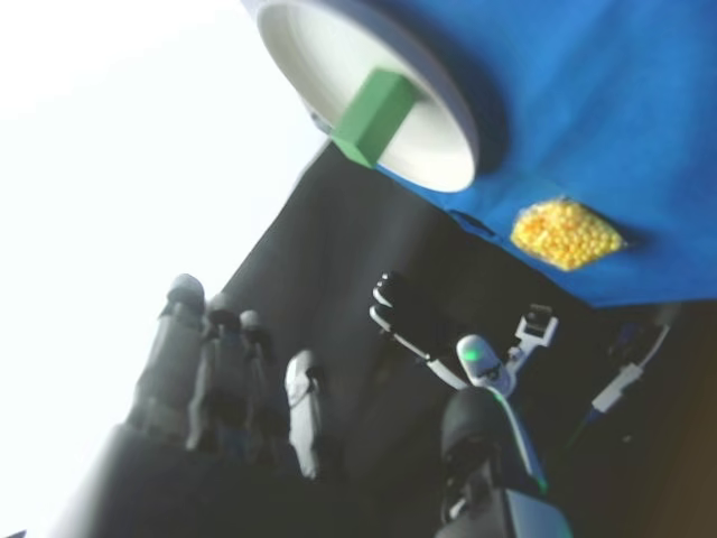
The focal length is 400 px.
Query: Depth reading at the spot at [601, 269]?
Result: 343 mm
Query: What depth does the camera see the spot at [613, 260] at?
Result: 303 mm
Query: dist the spot at [601, 269] to the spot at [613, 260]?
Result: 41 mm
